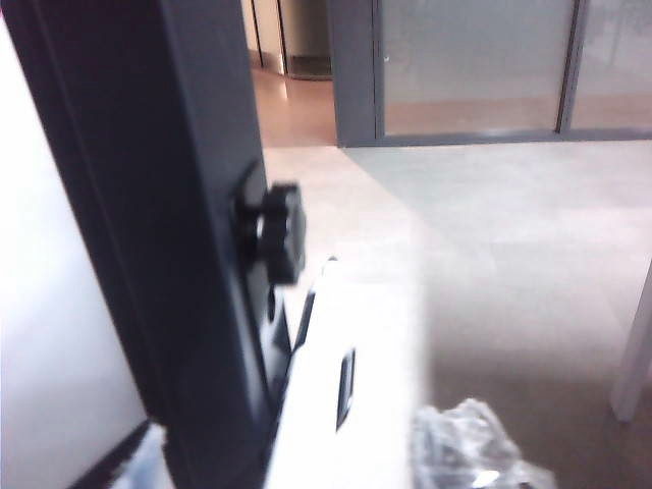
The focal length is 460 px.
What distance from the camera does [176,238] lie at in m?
0.081

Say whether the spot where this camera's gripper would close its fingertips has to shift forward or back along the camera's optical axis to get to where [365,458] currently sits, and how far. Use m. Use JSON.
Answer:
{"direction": "forward", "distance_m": 0.890}

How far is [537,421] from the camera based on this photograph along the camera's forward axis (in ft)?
3.418

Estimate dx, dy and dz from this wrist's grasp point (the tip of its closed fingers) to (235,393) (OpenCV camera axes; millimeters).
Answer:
(-11, -6, 0)

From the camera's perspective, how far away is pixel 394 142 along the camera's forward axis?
2731 millimetres

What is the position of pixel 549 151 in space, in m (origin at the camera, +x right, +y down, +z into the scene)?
(1.186, -0.500, 2.535)

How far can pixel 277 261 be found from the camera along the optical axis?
0.091m

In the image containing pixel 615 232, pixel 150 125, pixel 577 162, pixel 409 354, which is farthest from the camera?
pixel 577 162

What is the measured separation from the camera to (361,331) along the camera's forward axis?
4.402 ft

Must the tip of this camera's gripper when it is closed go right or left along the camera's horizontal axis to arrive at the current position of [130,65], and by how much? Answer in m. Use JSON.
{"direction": "left", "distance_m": 0.021}

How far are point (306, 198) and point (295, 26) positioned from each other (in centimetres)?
151.8

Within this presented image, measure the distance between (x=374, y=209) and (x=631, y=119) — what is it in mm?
1549

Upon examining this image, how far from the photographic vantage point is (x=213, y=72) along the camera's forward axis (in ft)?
0.253

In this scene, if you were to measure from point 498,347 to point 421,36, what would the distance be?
5.900 ft

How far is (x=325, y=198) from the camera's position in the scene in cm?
220.8

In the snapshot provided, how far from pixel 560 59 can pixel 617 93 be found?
0.356 metres

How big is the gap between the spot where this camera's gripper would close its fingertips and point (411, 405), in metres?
1.081

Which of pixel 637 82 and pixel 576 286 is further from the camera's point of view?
pixel 637 82

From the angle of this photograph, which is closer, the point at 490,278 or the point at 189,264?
the point at 189,264

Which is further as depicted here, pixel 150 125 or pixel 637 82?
pixel 637 82

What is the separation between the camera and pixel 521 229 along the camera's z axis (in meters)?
1.805

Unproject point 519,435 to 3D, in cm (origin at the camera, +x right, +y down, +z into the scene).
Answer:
(40.8, 41.9, 101.4)

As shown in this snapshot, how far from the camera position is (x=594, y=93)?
243.9cm

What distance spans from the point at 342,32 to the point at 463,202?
115.3cm

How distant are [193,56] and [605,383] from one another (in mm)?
1302

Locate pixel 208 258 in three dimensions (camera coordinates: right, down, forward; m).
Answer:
(-0.022, 0.003, 0.082)

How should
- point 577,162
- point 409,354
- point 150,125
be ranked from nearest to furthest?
point 150,125 → point 409,354 → point 577,162
